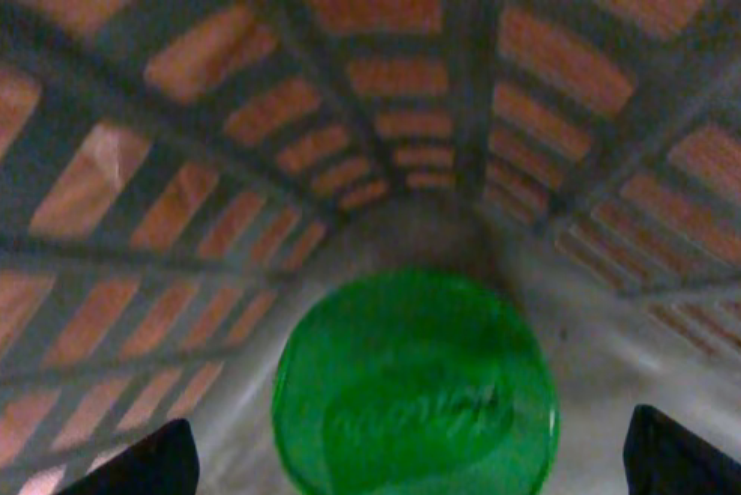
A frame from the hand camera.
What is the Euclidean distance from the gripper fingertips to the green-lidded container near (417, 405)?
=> roughly 9 mm
